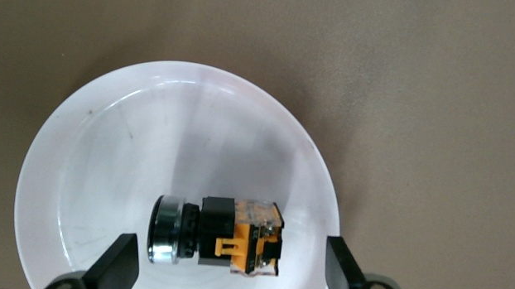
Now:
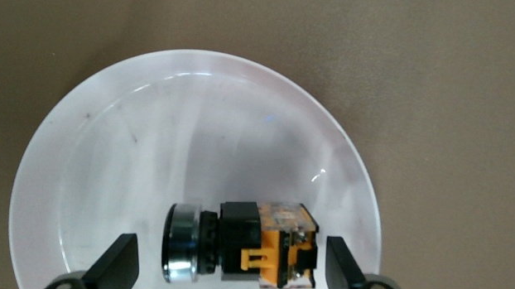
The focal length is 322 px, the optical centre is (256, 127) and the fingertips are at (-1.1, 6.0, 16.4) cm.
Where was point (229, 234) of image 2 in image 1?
[206, 224]
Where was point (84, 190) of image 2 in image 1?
[83, 178]
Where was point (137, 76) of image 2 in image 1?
[136, 81]
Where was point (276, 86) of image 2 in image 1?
[258, 99]
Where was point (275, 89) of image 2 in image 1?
[256, 101]
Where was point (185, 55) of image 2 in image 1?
[180, 66]
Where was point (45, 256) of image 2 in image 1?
[45, 235]
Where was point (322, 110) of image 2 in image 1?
[296, 123]
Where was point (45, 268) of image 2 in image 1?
[45, 247]
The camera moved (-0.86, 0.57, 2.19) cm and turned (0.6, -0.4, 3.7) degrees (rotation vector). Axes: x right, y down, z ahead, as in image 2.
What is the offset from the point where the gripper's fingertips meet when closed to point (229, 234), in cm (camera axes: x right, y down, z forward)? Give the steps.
In image 1: (206, 224)
Lens distortion: small
With the camera's turn undone = (206, 224) rotated by (-0.6, 0.4, -3.7) degrees = (215, 231)
Shift in x = 215 - 229 = -14 px
Pixels from centre = 215 - 256 = -41 px
Depth = (focal length · move right - pixels from centre · move ahead) / shift = (322 · (-0.86) - (-41) · 2.19) / (-14) = (-276.92 - (-89.79)) / (-14) = -187.13 / (-14) = 13.4 cm
Right of the camera = (x - centre x) · depth / focal length = (229 - 256) · 13.4 / 322 = -1.1 cm
Down from the camera = (y - centre y) · depth / focal length = (234 - 127) · 13.4 / 322 = 4.5 cm
From the fingertips = (right, down, depth) - fingertips = (-1.1, 4.5, 13.4) - (-1.1, 6.0, 16.4) = (0.0, -1.5, -3.0) cm
Between the fingers? no
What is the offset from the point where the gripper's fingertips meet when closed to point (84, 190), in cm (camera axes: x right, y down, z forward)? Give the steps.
In image 1: (83, 178)
Lens distortion: small
With the camera's turn undone = (83, 178) rotated by (-0.6, 0.4, -3.7) degrees = (89, 192)
Shift in x = 89 - 84 = 5 px, too small to triangulate
Depth ≈ 17.6 cm
Right of the camera = (x - centre x) · depth / focal length = (84 - 256) · 17.6 / 322 = -9.4 cm
Down from the camera = (y - centre y) · depth / focal length = (190 - 127) · 17.6 / 322 = 3.4 cm
From the fingertips = (right, down, depth) - fingertips = (-9.4, 3.4, 17.6) - (-1.1, 6.0, 16.4) = (-8.3, -2.6, 1.2) cm
Between the fingers? no
